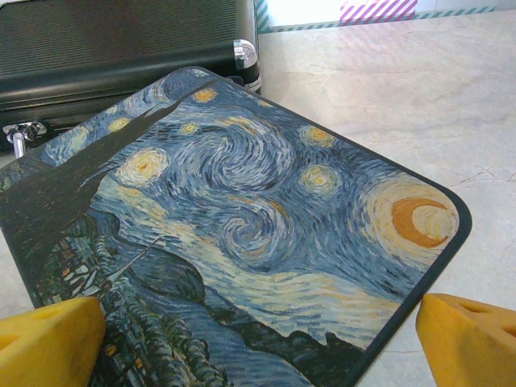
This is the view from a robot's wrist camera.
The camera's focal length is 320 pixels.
To aim at the painted tin at x=241, y=218, where should the TCP go, across and up or down? In millimeters, please.
=> left 6 millimeters, up 14 millimeters
The latch at x=27, y=131: how far above or below the gripper axis, as the wrist camera sees it? In millimeters, please.
=> up 7 millimeters
how far do the fingers have to go forward to get to the latch at x=27, y=131
(A) 326 millimeters
(B) 181 millimeters
=> B
need to line the fingers up with the latch at x=27, y=131, which way, left or right?
(A) right
(B) left
=> B
